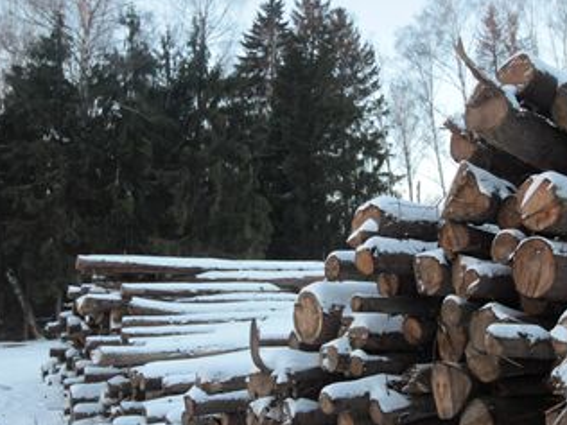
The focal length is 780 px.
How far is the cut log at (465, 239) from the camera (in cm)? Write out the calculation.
Edge pixels: (438, 234), (494, 237)
Actual size ~ 29.1 cm
Size in the image = sqrt((494 - 438)**2 + (237 - 234)**2) = 56 px
Depth = focal length * actual size / size in the image = 780 * 29.1 / 56 = 405.3 cm
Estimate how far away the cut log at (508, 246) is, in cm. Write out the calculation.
Edge pixels: (517, 228), (495, 262)
Actual size ~ 19.4 cm
Size in the image = sqrt((517 - 495)**2 + (262 - 228)**2) = 40 px
Depth = focal length * actual size / size in the image = 780 * 19.4 / 40 = 378.3 cm
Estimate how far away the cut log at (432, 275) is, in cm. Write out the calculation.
Edge pixels: (436, 248), (436, 296)
Actual size ~ 25.8 cm
Size in the image = 296 - 248 = 48 px
Depth = focal length * actual size / size in the image = 780 * 25.8 / 48 = 419.2 cm
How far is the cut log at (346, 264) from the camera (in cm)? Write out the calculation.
Edge pixels: (324, 277), (366, 277)
Actual size ~ 26.6 cm
Size in the image = 366 - 324 = 42 px
Depth = focal length * actual size / size in the image = 780 * 26.6 / 42 = 494.0 cm
